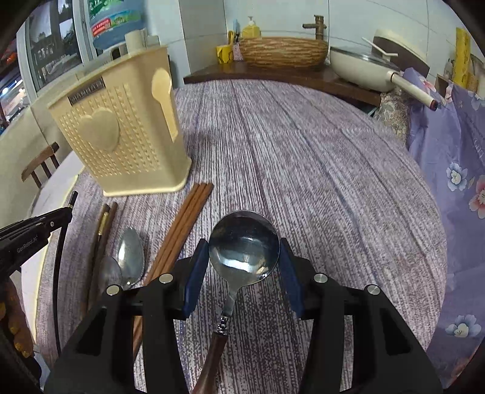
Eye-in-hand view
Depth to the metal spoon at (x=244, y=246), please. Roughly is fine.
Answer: 110 mm
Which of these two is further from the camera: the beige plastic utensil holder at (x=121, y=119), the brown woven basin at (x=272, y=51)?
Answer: the brown woven basin
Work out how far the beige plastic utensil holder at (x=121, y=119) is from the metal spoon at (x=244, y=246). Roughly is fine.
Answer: 149 mm
